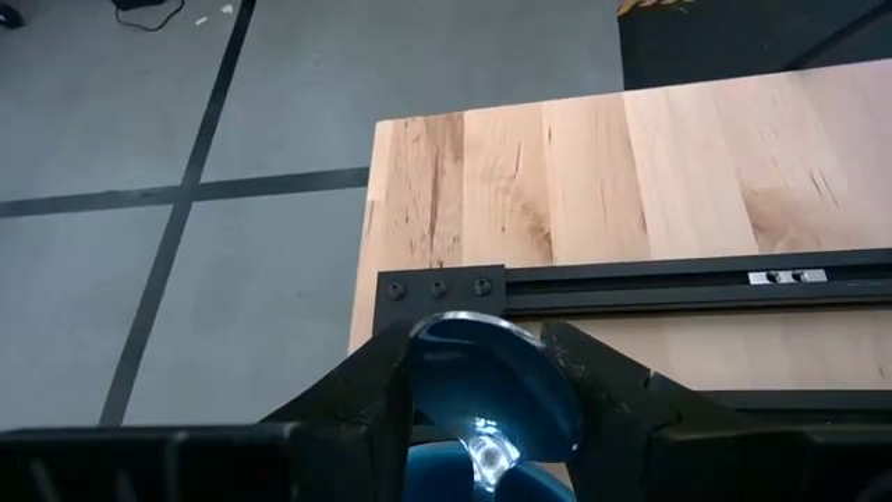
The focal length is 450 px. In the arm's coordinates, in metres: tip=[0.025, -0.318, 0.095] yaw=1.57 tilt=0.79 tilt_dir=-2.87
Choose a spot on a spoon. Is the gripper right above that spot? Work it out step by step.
Spoon: pixel (481, 384)
Where the gripper would land: (486, 331)
Offset right in the image ≈ 0.001 m
Offset up in the image ≈ -0.014 m
Image right, in the arm's axes = (cos(yaw), sin(yaw)) = (cos(1.57), sin(1.57)) = (0.001, 1.000)
Image up, in the arm's axes = (-sin(yaw), cos(yaw)) = (-1.000, 0.001)
Move = offset right × image right + offset up × image up = 0.001 × (0.001, 1.000) + (-0.014) × (-1.000, 0.001) = (0.014, 0.001) m
New position = tip + move = (0.025, -0.318) + (0.014, 0.001) = (0.039, -0.317) m
Length of the move = √(0.014² + 0.001²) = 0.014 m
Lined up (within 0.02 m)? 0.014 < 0.02, so yes
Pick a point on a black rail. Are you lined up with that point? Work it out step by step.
Black rail: pixel (641, 286)
Where the gripper would land: (486, 331)
Offset right in the image ≈ 0.054 m
Offset up in the image ≈ 0.040 m
Image right, in the arm's axes = (cos(yaw), sin(yaw)) = (cos(1.57), sin(1.57)) = (0.001, 1.000)
Image up, in the arm's axes = (-sin(yaw), cos(yaw)) = (-1.000, 0.001)
Move = offset right × image right + offset up × image up = 0.054 × (0.001, 1.000) + 0.040 × (-1.000, 0.001) = (-0.040, 0.054) m
New position = tip + move = (0.025, -0.318) + (-0.040, 0.054) = (-0.015, -0.264) m
Length of the move = √((-0.040)² + 0.054²) = 0.067 m
Lined up (within 0.02 m)? 0.067 ≥ 0.02, so no
